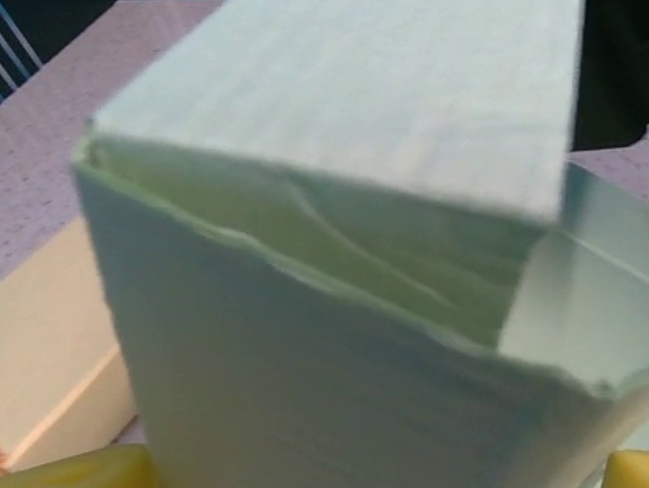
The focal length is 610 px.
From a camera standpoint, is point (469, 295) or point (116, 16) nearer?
point (469, 295)

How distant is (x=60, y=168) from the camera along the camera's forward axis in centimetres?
48.7

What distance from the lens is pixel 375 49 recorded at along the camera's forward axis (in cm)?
6.3

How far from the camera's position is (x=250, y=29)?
0.064m

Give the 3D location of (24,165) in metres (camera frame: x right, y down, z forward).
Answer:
(-0.238, -0.062, 0.505)

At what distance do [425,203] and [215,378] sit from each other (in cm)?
3.2

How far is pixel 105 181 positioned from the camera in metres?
0.053

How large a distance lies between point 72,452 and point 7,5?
1.544 ft

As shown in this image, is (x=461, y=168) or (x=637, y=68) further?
(x=637, y=68)

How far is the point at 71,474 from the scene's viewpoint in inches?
3.23

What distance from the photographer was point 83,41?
64.2 cm

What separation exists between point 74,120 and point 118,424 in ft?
1.060

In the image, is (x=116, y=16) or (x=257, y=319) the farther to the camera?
(x=116, y=16)

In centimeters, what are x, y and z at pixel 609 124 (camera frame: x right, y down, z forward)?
(7.3, -3.1, 15.2)

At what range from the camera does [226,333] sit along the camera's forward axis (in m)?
0.061

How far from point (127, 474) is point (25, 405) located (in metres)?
0.226

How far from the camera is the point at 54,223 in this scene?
44.1 centimetres
